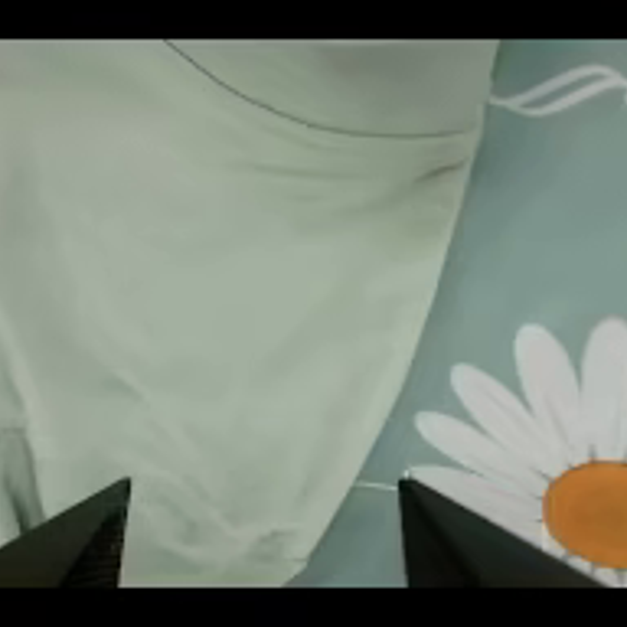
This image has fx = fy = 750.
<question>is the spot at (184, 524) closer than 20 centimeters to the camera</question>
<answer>no</answer>
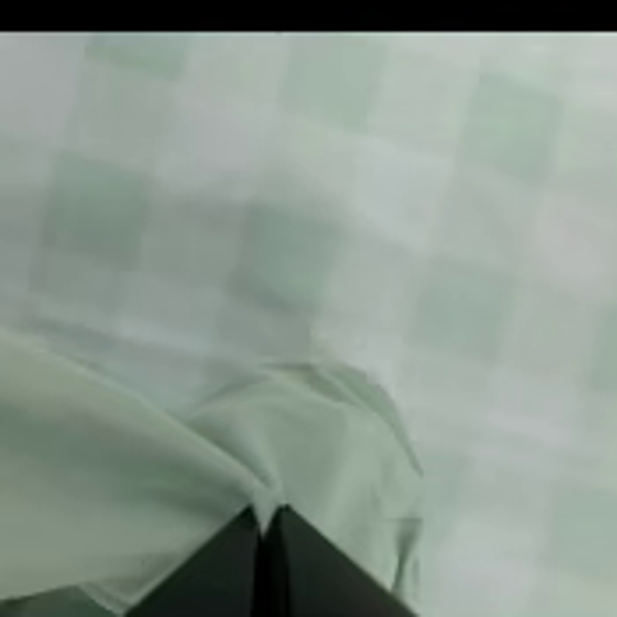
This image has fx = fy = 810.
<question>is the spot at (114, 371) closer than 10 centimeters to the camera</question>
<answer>no</answer>
